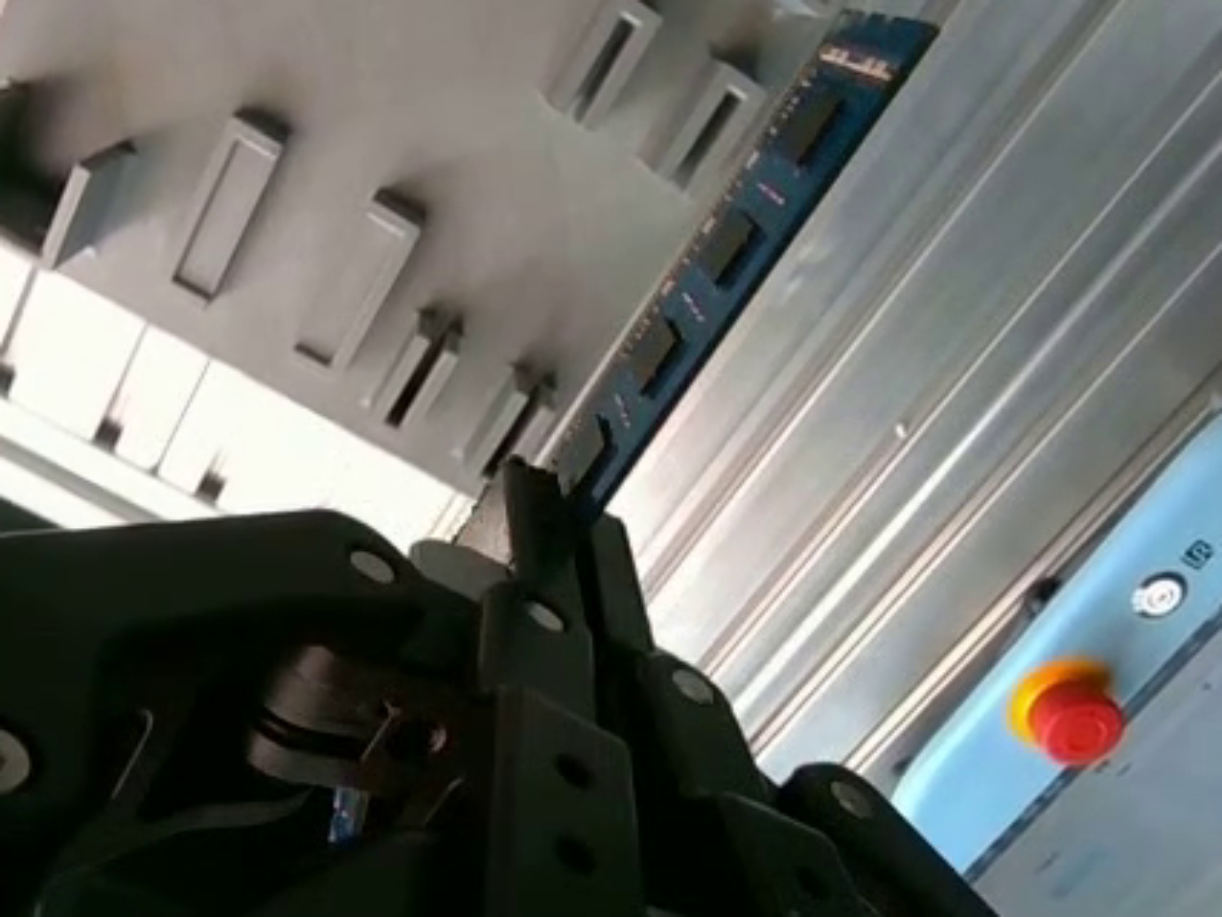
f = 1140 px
Query: Width across the red button, please. Answer in inches.
Result: It measures about 1.2 in.
Query: Give me the range from the camera to the red button. Answer in inches.
Result: It's roughly 15.1 in from the lens.
